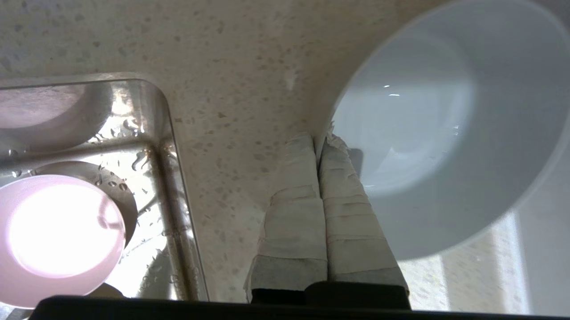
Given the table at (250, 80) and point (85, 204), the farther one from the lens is point (85, 204).
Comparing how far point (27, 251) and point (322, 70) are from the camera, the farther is point (27, 251).
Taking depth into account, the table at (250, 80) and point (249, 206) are 2.9in apart.
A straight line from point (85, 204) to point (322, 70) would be 10.6in long.
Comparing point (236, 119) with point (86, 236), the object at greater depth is point (86, 236).
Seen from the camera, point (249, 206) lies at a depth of 6.7in.
